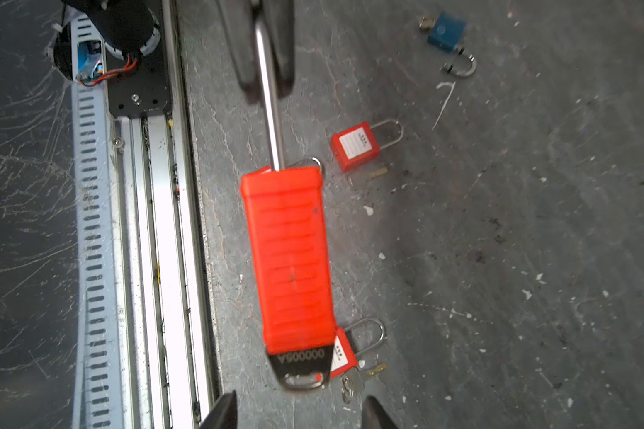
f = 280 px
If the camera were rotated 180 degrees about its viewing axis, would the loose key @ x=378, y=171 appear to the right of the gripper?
no
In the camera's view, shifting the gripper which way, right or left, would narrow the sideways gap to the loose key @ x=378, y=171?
right
